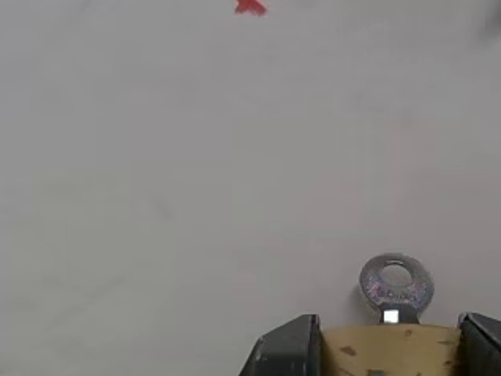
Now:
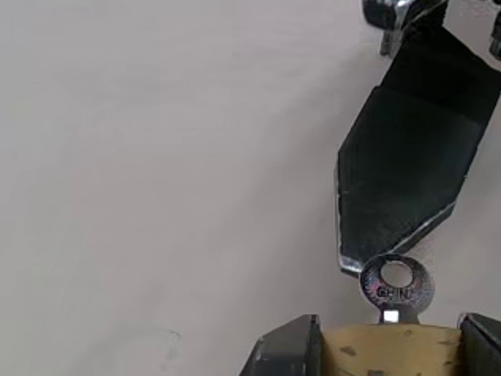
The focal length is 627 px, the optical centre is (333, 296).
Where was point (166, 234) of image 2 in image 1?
out of view
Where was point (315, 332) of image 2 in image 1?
on the gripper
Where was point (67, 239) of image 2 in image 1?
out of view
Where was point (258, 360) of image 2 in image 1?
on the gripper
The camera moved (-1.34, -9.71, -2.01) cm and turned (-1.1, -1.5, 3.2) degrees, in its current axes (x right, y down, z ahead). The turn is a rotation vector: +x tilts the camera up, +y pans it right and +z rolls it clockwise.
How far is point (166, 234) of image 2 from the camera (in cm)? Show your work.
Same point in image 1: out of view, so can't triangulate
Depth by eye ≈ 21.0 cm
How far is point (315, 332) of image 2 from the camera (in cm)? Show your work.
Same point in image 1: it moves with the camera, so can't triangulate
Depth by eye ≈ 9.3 cm
